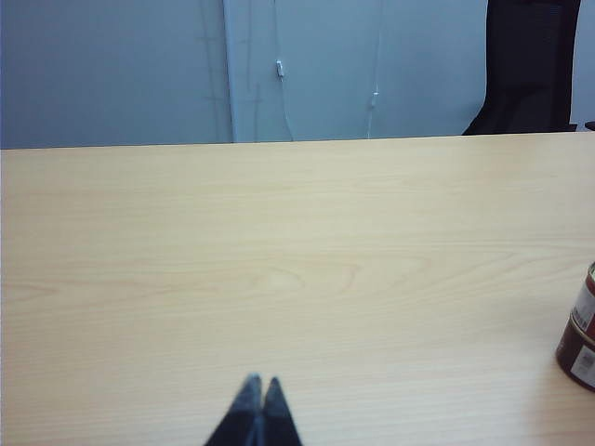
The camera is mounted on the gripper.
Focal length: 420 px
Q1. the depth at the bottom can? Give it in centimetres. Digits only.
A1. 28.5

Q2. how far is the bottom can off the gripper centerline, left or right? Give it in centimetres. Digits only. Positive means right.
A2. 18.9

